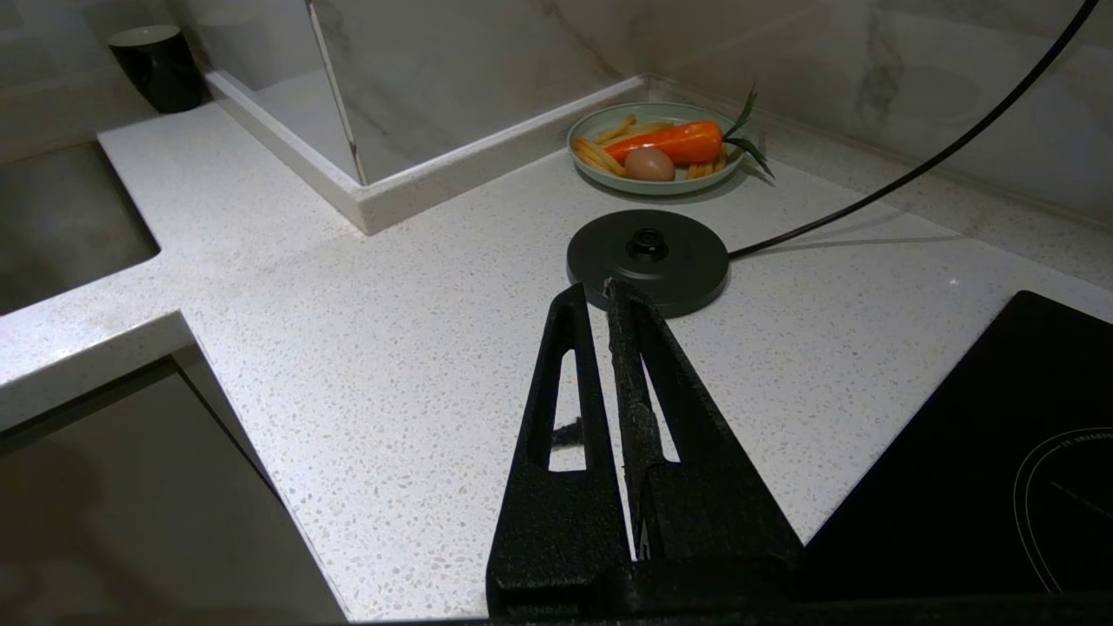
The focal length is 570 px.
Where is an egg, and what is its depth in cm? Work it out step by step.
Pixel: (650, 166)
Endpoints: (625, 164), (673, 164)
Apparent size = 673 - 625 = 48 px
Physical size ≈ 4.8 cm
Depth = focal length × physical size / apparent size = 570 × 4.8 / 48 = 57.0 cm
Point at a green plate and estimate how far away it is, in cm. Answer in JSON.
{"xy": [650, 111], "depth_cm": 65.6}
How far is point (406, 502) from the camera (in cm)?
34.6
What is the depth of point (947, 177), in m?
0.514
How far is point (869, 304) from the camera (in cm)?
44.8
